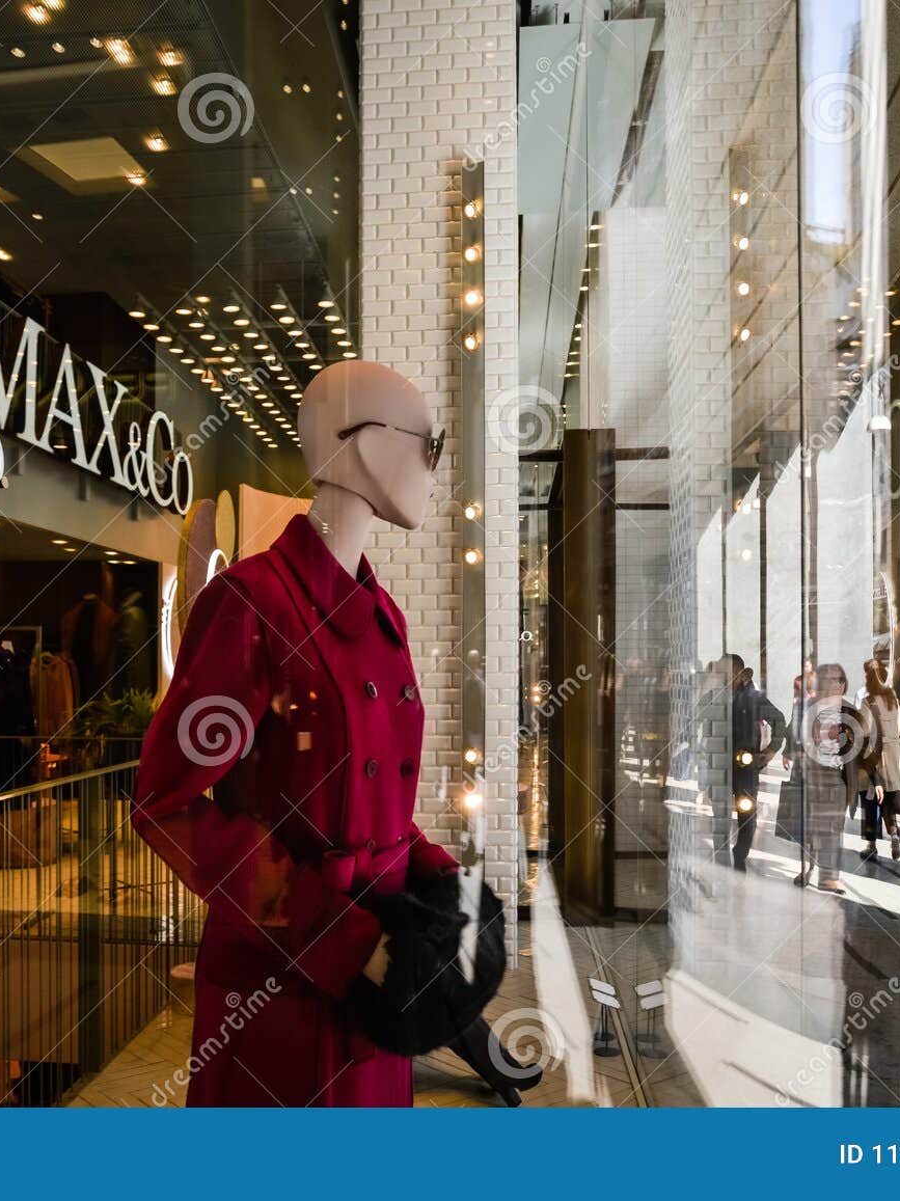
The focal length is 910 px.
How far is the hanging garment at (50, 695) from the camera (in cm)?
295.3
